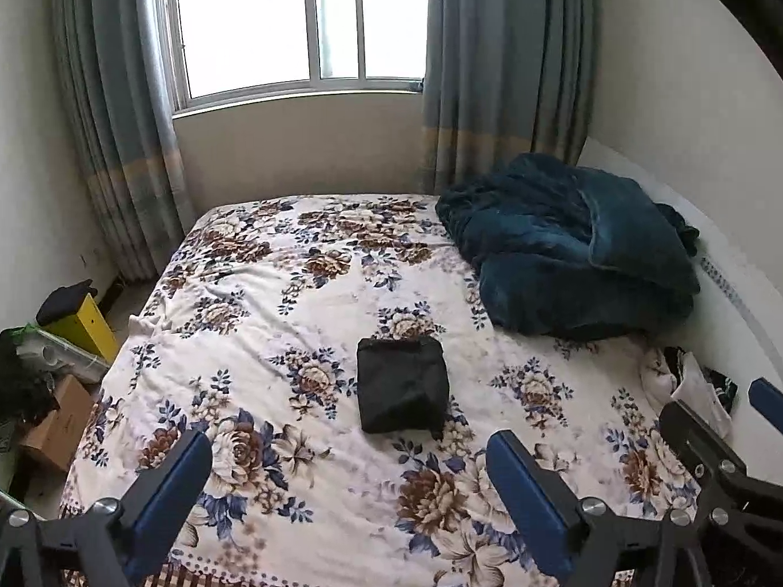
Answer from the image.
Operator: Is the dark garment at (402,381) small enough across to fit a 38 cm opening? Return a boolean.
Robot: true
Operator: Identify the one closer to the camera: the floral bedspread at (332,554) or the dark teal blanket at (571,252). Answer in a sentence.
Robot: Comparing the floral bedspread at (332,554) and the dark teal blanket at (571,252), the smaller distance from the camera belongs to the floral bedspread.
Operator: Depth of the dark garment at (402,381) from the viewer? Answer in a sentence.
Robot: In camera coordinates, the dark garment at (402,381) has a depth of 76.2 cm.
